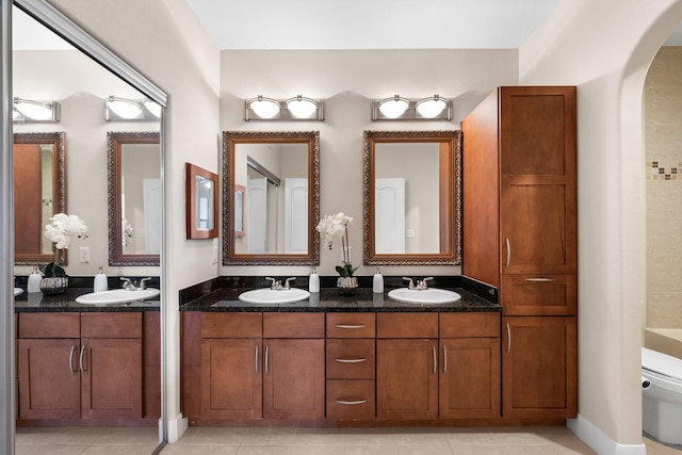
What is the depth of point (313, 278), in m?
2.680
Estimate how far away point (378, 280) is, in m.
2.680
